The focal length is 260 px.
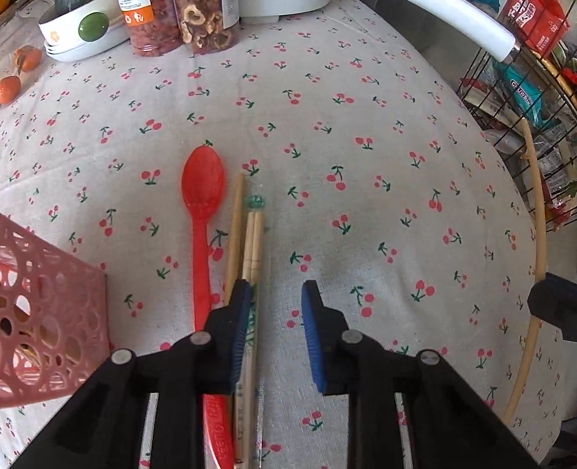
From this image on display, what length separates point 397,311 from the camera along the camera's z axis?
137 millimetres

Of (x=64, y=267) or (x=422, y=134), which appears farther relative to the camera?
(x=422, y=134)

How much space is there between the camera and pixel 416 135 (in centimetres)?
18.4

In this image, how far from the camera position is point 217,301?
130mm

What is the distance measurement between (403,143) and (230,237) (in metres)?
0.15

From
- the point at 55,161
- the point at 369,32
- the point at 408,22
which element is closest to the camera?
the point at 55,161

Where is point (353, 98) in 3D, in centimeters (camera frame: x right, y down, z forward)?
(5.5, -11.1, 18.9)

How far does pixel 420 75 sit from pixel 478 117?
18.9 cm

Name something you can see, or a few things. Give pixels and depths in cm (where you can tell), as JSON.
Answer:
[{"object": "long handle", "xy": [422, 3]}, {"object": "white bowl", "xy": [68, 30]}, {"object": "cherry-print tablecloth", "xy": [371, 134], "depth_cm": 17.8}, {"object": "red plastic spoon", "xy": [203, 194], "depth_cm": 14.3}, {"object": "pink perforated utensil basket", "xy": [32, 308]}]

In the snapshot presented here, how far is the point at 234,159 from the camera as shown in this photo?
0.16 metres

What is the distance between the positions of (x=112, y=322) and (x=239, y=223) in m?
0.10

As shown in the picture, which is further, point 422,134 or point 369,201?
point 422,134

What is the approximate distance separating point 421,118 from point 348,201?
0.12 m

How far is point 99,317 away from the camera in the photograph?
0.360 ft

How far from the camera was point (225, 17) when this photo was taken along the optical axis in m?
0.16

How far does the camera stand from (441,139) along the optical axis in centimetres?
18.7

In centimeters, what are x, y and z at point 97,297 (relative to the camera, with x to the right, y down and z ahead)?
(-10.4, 3.6, 11.2)

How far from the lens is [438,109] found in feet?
0.66
